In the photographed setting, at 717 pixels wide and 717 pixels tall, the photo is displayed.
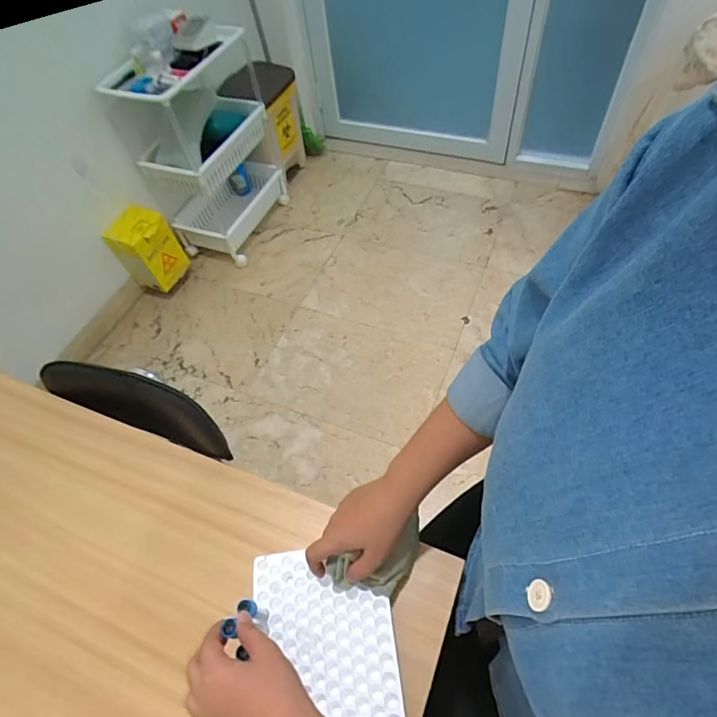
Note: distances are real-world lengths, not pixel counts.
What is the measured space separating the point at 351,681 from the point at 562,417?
1.235ft

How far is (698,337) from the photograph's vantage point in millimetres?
188

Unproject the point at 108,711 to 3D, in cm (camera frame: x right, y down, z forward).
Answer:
(-25.4, 36.0, 46.2)

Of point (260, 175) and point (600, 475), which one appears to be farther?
point (260, 175)

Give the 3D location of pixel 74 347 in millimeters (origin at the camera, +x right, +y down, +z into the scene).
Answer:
(-991, -37, 1606)

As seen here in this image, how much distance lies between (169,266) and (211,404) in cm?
53.2

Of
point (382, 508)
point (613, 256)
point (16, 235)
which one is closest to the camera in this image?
point (613, 256)

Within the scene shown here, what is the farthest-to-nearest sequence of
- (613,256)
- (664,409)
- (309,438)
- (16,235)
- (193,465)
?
(16,235) → (309,438) → (193,465) → (613,256) → (664,409)

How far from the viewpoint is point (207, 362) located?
156.1cm

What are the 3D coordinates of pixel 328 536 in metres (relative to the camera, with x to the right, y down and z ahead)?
(-0.031, 0.181, 0.460)

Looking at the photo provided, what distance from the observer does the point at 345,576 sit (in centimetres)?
47.4

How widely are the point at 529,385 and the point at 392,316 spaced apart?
4.506ft

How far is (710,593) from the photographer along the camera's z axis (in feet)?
0.54

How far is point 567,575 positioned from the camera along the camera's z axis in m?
0.22

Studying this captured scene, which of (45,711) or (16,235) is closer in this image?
(45,711)

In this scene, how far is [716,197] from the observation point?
178mm

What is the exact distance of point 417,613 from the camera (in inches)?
19.09

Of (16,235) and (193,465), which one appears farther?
(16,235)

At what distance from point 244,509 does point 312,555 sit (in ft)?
0.45

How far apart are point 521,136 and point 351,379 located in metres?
1.23

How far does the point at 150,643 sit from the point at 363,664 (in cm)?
23.3

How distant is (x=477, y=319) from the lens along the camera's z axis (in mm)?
1555

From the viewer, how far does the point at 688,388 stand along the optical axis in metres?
0.19
